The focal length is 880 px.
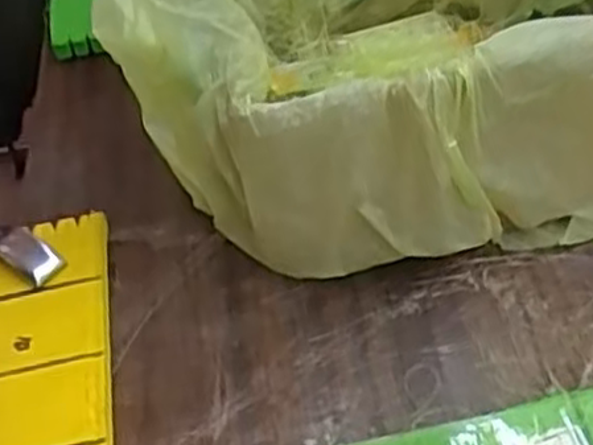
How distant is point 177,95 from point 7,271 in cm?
12.2

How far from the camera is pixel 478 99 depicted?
0.362 m

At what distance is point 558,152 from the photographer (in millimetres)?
381

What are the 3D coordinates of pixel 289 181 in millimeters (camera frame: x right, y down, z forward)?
(-3, -17, 371)

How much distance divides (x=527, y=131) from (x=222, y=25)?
143mm

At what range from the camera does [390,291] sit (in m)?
0.411

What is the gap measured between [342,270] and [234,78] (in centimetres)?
10.2

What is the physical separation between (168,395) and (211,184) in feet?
0.326

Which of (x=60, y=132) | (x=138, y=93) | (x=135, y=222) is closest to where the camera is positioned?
(x=138, y=93)

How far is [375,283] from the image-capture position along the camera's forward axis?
0.414 meters

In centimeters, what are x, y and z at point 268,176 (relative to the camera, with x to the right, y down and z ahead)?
(-1.1, -2.0, 37.1)

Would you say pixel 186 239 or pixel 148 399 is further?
pixel 186 239

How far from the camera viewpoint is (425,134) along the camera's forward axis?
347 mm

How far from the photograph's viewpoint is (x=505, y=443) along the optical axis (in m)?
0.336

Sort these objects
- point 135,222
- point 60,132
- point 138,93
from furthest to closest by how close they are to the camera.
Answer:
point 60,132 → point 135,222 → point 138,93

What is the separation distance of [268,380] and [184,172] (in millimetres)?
110

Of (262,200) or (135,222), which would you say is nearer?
(262,200)

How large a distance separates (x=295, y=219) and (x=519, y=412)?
0.122m

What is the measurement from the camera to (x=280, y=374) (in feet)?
1.263

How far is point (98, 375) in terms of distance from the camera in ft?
1.256

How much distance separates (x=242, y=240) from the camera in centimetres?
43.6

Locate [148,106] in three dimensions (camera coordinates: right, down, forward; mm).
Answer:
(-69, -55, 417)
